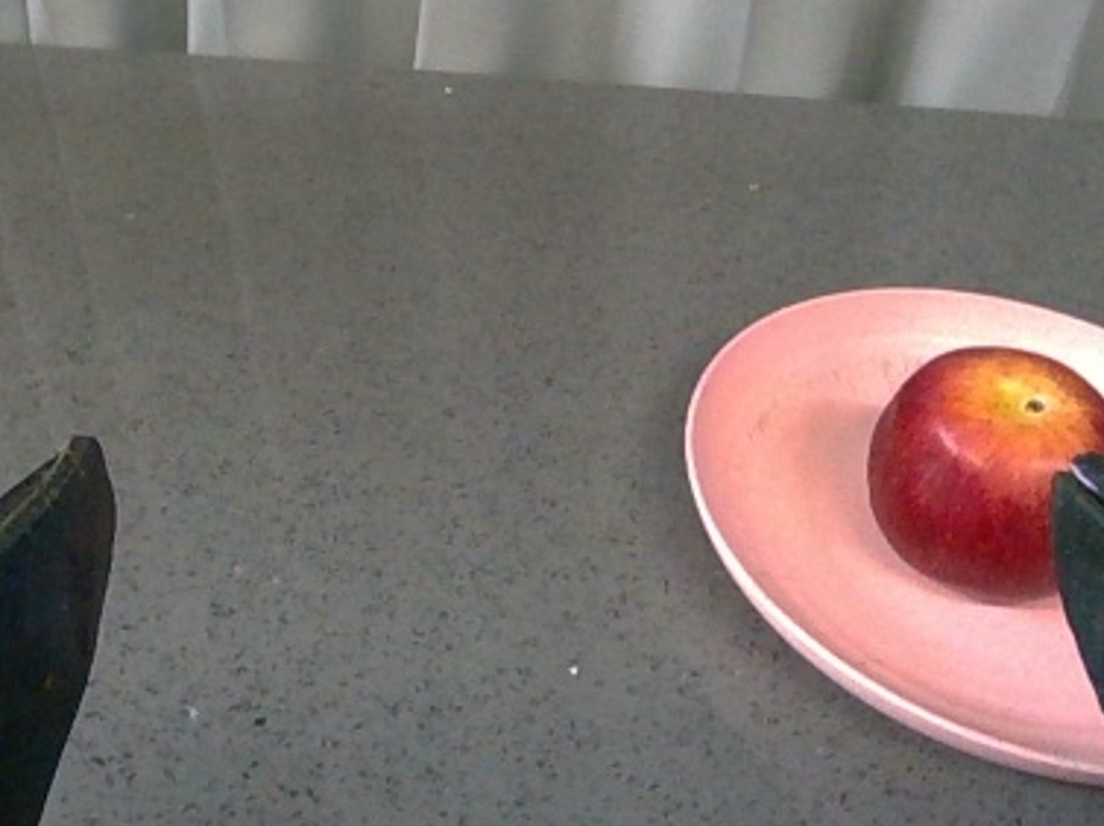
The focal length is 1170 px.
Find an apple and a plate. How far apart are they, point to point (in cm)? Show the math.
Apple: at (976, 432), depth ≈ 36.1 cm
Plate: at (956, 663), depth ≈ 36.3 cm
Offset in the image plane ≈ 7.3 cm
Depth offset = 36.3 − 36.1 = 0.2 cm
Total distance = √(offset in the image plane² + depth offset²) = √(7.3² + 0.2²) = 7.3 cm
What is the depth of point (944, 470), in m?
0.36
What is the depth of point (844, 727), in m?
0.35
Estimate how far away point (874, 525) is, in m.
0.41
